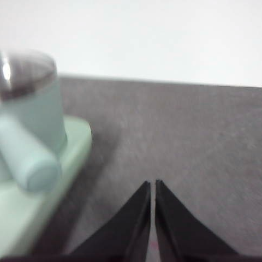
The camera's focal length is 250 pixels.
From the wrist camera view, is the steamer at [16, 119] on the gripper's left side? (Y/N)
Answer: Y
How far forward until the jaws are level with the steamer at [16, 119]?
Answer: 11.3 centimetres
